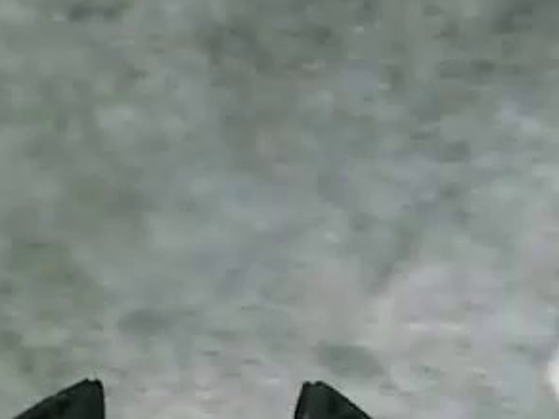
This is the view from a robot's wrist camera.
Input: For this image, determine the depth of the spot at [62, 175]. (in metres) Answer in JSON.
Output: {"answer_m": 0.159}
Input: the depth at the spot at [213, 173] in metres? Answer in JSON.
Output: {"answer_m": 0.161}
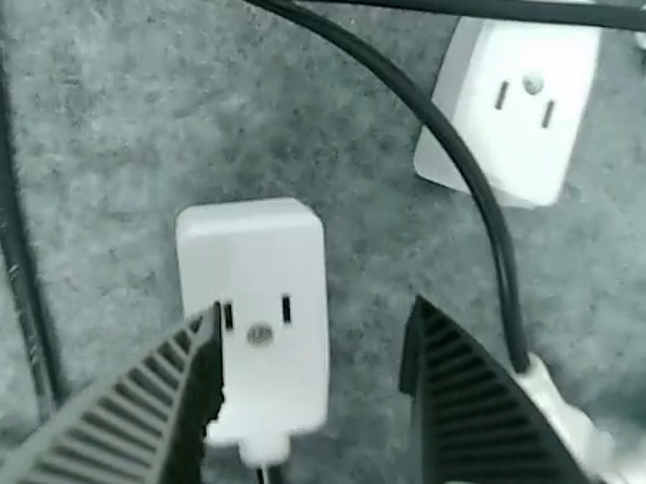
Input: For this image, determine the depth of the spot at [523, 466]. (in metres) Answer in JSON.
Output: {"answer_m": 0.089}
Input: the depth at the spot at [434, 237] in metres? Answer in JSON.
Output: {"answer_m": 0.173}
